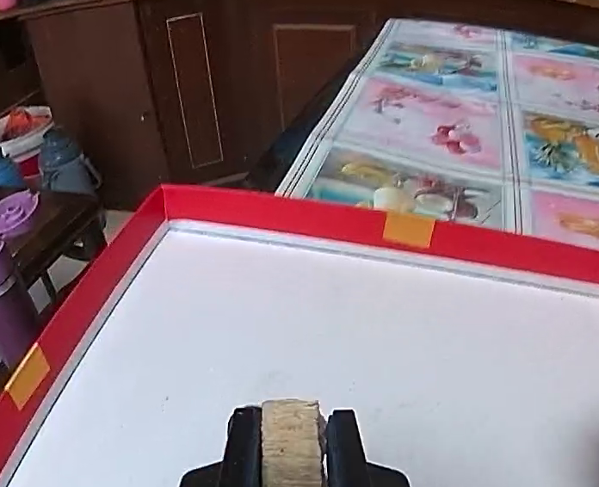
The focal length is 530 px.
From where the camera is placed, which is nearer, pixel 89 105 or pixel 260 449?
pixel 260 449

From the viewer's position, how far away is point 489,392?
0.674ft

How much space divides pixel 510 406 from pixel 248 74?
1.435m

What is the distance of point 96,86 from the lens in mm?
1460

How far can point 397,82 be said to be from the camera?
0.485 metres

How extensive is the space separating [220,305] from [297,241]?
57 mm

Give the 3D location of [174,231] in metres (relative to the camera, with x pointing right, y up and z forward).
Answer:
(-0.070, 0.007, 0.292)

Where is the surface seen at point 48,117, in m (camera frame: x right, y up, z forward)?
(-0.828, 0.432, 1.595)

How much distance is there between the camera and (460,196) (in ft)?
1.109

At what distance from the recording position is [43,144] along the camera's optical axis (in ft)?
4.898

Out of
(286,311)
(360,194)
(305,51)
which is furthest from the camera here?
(305,51)

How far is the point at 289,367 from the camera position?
0.712 ft

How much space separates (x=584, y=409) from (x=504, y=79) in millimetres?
408

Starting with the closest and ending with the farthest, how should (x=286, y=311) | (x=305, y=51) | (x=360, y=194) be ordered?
(x=286, y=311) → (x=360, y=194) → (x=305, y=51)

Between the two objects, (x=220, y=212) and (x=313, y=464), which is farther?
(x=220, y=212)

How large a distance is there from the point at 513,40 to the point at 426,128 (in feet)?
0.948

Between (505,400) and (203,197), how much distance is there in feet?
0.602

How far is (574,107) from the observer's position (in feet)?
1.524

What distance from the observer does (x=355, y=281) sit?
10.24 inches

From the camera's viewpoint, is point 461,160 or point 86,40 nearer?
point 461,160

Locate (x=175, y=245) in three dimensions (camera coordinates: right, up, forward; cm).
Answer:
(-6.7, -0.1, 28.1)

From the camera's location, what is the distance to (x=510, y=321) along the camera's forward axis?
23.8 centimetres

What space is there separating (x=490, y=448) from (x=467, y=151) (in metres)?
0.257
